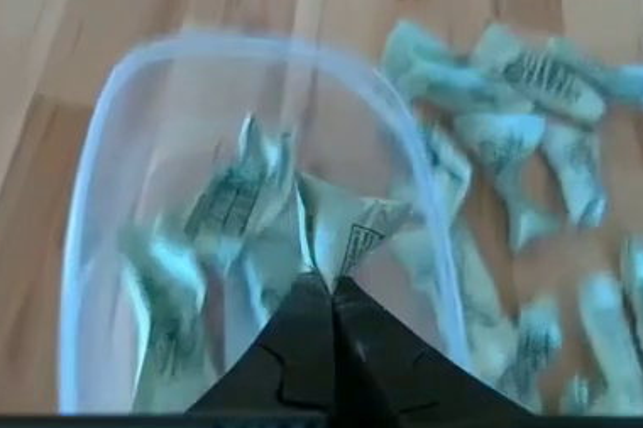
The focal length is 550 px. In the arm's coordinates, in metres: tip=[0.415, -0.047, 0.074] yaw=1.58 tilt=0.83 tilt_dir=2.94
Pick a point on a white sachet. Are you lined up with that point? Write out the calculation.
White sachet: pixel (572, 144)
Spot straight below the gripper: (263, 371)
Offset right in the image ~ 0.125 m
Offset up in the image ~ 0.093 m
Image right, in the arm's axes = (cos(yaw), sin(yaw)) = (cos(1.58), sin(1.58)) = (-0.009, 1.000)
Image up, in the arm's axes = (-sin(yaw), cos(yaw)) = (-1.000, -0.009)
Move = offset right * image right + offset up * image up = 0.125 * (-0.009, 1.000) + 0.093 * (-1.000, -0.009) = (-0.094, 0.124) m
Target = tip + move = (0.415, -0.047) + (-0.094, 0.124) = (0.321, 0.077) m
Distance to move = sqrt((-0.094)**2 + 0.124**2) = 0.156 m
Lined up (within 0.02 m)? 0.156 >= 0.02, so no
